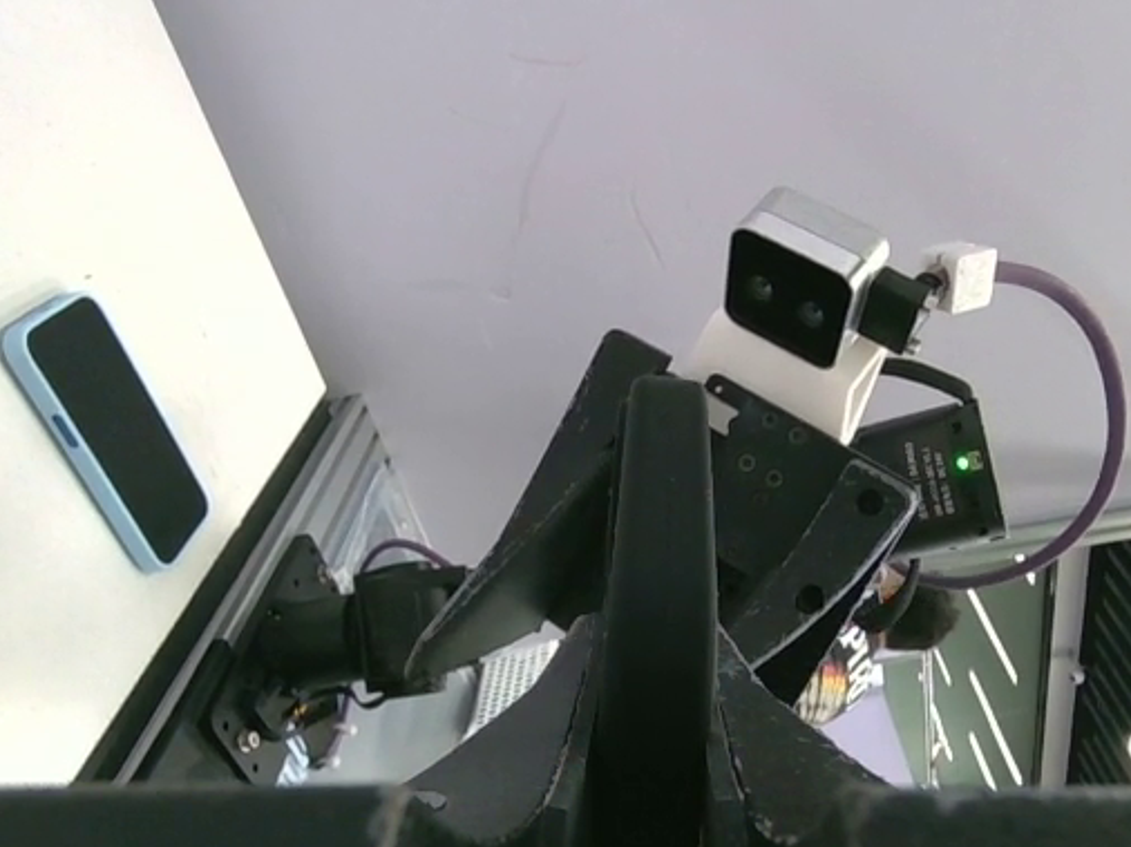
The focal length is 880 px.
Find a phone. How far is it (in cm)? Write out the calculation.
Pixel: (117, 434)
Edges: (38, 309), (182, 549)
Size in pixels = √((182 − 38)² + (549 − 309)²) = 280 px
True size ≈ 14.8 cm
Distance from the camera = focal length × true size / size in pixels = 880 × 14.8 / 280 = 46.5 cm
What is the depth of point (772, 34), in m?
0.664
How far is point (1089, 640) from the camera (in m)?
4.338
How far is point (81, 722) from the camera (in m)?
0.433
